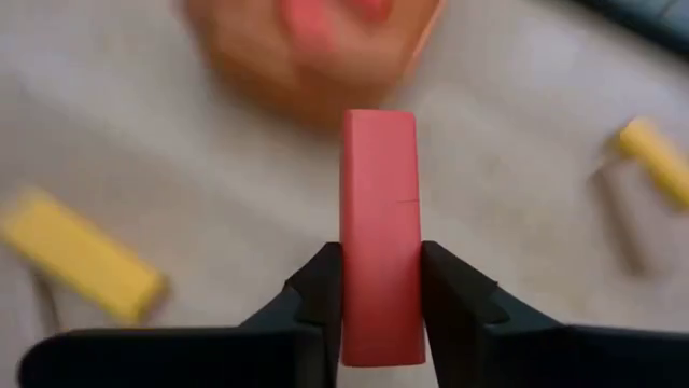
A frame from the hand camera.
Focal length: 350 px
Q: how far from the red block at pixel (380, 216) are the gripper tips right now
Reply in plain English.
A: The red block at pixel (380, 216) is located 1.8 cm from the end effector's fingertips.
